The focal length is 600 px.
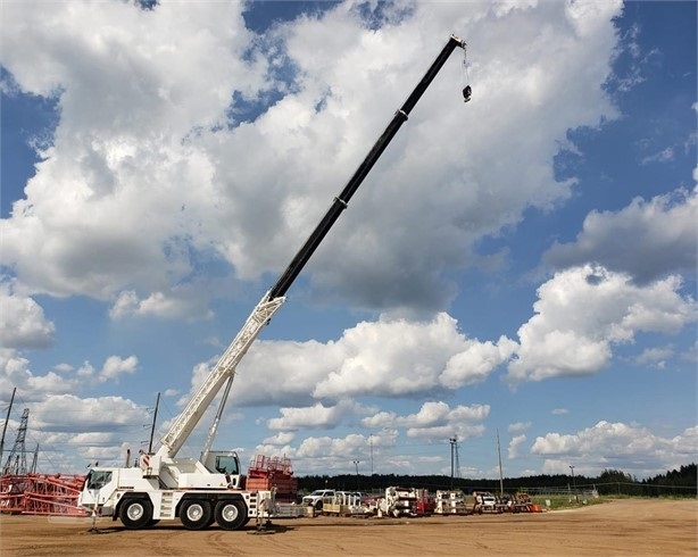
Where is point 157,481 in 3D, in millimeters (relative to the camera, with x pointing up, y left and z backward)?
(-9109, 8599, -27078)

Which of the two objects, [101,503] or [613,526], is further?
[613,526]

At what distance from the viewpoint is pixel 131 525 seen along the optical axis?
26969 millimetres

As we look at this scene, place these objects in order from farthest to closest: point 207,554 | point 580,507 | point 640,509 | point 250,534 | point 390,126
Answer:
point 580,507
point 640,509
point 390,126
point 250,534
point 207,554

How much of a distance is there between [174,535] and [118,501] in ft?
13.4

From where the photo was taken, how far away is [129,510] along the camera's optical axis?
26.8 metres

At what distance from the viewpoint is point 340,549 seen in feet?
65.1

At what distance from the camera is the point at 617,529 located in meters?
30.0

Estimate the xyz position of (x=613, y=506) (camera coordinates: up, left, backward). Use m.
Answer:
(-22.52, -26.11, -59.59)

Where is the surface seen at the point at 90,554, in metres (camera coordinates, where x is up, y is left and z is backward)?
(-8.55, 8.03, -18.72)

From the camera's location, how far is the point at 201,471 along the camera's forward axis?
2744 cm

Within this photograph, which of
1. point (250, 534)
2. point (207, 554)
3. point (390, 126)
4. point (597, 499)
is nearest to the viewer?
point (207, 554)

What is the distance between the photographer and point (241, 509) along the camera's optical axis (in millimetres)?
26734

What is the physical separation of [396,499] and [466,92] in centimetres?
2556

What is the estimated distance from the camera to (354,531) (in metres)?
27.1

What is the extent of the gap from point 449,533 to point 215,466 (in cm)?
1103

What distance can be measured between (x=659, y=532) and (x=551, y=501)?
147 ft

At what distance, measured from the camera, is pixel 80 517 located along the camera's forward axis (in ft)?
116

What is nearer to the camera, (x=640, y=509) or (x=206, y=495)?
(x=206, y=495)

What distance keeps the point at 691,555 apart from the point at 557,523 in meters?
16.9

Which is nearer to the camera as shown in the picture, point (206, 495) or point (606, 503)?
point (206, 495)

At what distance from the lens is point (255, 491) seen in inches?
1064

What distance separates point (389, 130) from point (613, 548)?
20075 millimetres
